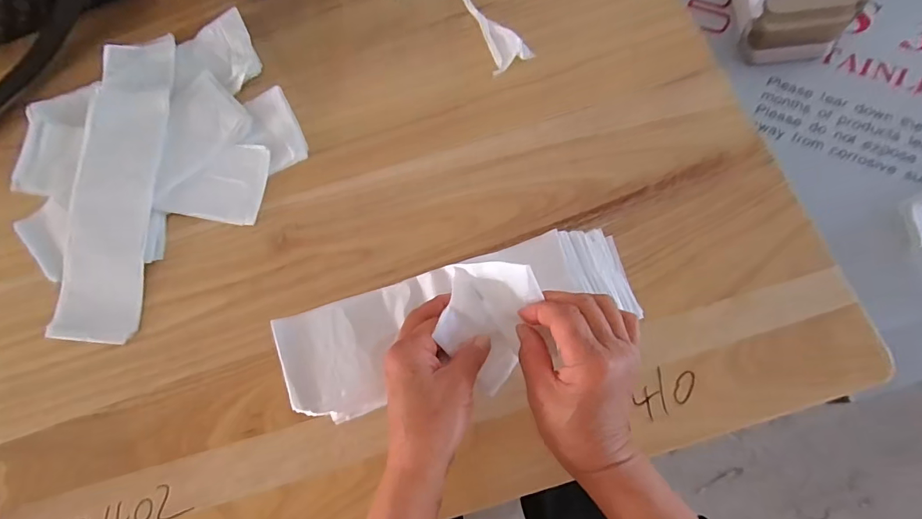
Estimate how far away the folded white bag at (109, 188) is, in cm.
45.9
